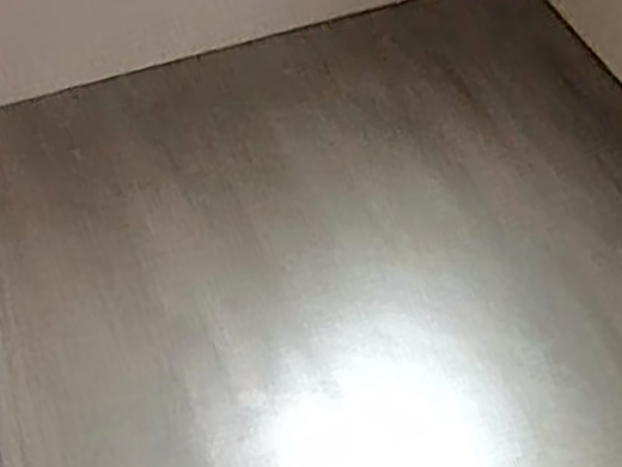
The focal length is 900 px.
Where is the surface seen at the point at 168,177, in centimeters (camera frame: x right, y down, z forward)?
(-11.6, -4.5, 72.4)

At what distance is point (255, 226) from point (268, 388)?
138mm

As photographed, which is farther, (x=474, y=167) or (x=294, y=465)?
(x=474, y=167)

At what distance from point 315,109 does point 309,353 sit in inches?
9.15

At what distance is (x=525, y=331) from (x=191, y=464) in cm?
25.2

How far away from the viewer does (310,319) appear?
657mm

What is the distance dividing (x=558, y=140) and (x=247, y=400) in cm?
34.4

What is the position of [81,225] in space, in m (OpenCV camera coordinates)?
(-0.177, -0.006, 0.687)

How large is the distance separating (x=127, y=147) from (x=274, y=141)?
0.400 ft

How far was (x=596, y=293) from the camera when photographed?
669 mm

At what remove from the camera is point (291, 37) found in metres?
0.82

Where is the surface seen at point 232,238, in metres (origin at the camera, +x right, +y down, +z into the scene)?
(-0.061, 0.004, 0.699)

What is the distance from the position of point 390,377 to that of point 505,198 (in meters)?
0.18

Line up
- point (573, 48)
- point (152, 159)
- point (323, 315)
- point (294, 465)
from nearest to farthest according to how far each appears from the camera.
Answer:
1. point (294, 465)
2. point (323, 315)
3. point (152, 159)
4. point (573, 48)

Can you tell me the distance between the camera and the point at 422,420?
61.5 cm

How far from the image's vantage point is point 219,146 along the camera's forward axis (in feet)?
2.45

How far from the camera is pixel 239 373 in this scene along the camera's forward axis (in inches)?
24.93

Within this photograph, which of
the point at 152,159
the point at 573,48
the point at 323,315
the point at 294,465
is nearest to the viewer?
the point at 294,465

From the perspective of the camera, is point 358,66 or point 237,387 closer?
point 237,387

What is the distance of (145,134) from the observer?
74.6 centimetres

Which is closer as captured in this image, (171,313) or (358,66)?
(171,313)

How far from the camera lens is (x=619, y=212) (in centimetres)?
71.4

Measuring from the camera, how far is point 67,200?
696 millimetres
